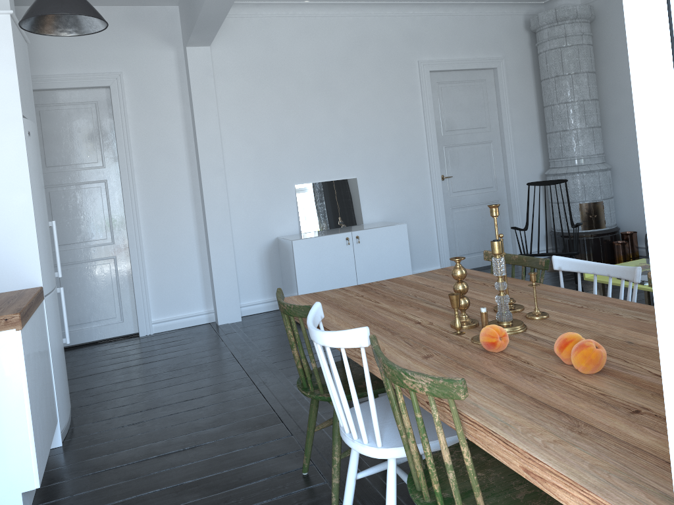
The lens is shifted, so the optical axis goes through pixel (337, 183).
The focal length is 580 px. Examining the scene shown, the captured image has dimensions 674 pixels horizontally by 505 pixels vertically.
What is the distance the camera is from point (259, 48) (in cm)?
590

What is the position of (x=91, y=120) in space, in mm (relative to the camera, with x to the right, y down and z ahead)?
(-2274, -583, 5377)

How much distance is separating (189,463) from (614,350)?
2068mm

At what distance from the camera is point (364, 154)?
629 cm

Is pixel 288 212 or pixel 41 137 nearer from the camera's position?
pixel 41 137

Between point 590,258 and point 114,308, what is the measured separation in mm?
5070

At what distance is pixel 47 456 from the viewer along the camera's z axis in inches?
105

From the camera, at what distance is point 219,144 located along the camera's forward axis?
18.2ft

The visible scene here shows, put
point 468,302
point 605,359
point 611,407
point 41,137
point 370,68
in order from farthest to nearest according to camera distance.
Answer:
point 370,68
point 41,137
point 468,302
point 605,359
point 611,407

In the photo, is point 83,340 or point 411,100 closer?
point 83,340

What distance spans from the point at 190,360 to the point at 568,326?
331 cm

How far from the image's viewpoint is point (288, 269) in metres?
5.63

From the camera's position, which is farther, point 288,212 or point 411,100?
point 411,100

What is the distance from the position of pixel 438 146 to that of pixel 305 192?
1.72 meters

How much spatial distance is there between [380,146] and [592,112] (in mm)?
2476

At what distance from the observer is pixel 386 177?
6.37m

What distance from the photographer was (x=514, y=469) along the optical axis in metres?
1.19

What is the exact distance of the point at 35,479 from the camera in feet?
7.90

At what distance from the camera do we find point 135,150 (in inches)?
215

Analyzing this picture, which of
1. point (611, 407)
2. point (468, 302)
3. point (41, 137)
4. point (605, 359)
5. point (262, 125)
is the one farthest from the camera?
point (262, 125)

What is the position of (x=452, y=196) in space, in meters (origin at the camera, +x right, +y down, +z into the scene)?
(1.34, 0.16, 6.72)

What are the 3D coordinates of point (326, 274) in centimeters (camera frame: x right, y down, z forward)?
(-10, 87, 551)

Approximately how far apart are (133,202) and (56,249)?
5.76 ft
